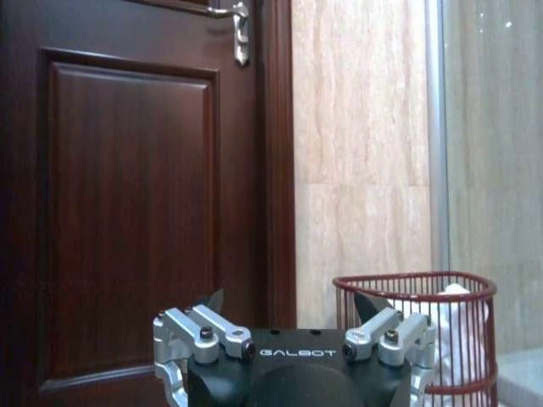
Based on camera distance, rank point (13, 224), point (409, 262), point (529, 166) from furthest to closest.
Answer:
point (529, 166)
point (409, 262)
point (13, 224)

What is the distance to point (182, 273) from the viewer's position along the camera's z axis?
2.501 feet

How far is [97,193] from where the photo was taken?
698 millimetres

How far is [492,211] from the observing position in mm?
969

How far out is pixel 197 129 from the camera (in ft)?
2.55

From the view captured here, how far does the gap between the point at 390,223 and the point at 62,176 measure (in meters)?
0.90

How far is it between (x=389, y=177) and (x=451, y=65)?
0.38m

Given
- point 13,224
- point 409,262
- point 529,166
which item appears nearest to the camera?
point 13,224

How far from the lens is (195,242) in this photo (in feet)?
2.53

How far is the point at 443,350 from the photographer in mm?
561

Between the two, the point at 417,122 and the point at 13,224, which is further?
the point at 417,122

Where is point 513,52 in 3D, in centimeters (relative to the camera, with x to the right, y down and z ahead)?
(89.9, -44.7, 104.5)

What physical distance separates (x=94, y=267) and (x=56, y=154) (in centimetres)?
22.7

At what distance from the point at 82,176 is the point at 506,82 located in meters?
1.42

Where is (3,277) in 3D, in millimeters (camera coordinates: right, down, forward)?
(-630, 117, 633)

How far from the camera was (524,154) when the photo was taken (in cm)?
104.8

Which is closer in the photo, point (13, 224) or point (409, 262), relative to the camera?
point (13, 224)

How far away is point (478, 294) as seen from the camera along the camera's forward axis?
55.1 cm

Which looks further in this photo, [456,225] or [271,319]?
[456,225]

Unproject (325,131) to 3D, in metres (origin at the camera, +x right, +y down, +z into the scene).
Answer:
(0.139, -0.166, 0.787)

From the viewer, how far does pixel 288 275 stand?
721mm

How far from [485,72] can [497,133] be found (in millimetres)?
171

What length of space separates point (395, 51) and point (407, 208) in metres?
0.38
